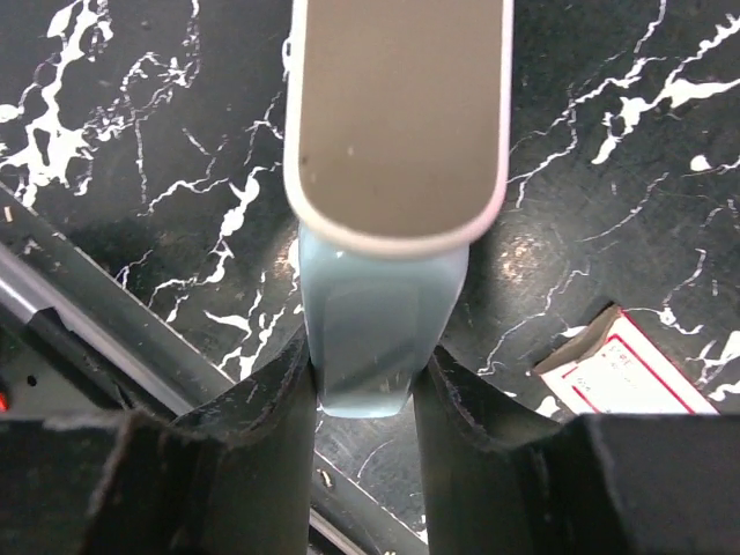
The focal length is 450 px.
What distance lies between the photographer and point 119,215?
8.33 inches

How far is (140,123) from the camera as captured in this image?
0.201m

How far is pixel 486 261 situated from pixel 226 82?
13.2 centimetres

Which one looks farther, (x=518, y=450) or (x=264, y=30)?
(x=264, y=30)

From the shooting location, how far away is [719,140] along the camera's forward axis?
160mm

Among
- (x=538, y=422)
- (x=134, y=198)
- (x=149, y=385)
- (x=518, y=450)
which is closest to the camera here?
(x=518, y=450)

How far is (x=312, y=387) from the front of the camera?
0.122 meters

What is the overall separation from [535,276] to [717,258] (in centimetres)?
6.6

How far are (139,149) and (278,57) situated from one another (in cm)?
7.7

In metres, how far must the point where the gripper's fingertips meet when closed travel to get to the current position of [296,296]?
0.064

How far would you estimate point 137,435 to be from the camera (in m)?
0.039

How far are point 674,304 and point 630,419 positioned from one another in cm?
17.0

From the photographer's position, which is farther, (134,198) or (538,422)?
(134,198)

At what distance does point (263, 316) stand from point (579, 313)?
13.6 centimetres

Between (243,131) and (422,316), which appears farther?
(243,131)

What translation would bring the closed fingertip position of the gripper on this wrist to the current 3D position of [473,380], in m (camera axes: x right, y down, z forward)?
(0.023, 0.002, -0.051)

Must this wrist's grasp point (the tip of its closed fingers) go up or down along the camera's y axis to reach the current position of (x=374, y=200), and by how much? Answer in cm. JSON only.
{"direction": "up", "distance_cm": 3.0}

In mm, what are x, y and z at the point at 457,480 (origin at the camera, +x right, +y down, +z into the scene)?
(14, 33, 75)

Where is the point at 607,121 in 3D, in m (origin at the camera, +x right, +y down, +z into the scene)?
(0.086, -0.059, 0.166)

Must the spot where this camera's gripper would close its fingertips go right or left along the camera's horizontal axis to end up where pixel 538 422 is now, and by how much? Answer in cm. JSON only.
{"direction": "right", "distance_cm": 2.9}

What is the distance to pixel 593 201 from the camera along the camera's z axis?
172mm

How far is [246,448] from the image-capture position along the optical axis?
0.199 ft

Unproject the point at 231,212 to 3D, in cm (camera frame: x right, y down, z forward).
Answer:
(-6.3, -3.1, 20.1)

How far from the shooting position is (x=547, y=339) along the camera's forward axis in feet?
0.608

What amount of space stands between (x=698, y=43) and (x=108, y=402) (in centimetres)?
29.7

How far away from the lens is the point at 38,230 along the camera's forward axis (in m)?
0.225

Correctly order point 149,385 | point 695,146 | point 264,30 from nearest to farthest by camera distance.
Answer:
point 695,146 → point 264,30 → point 149,385
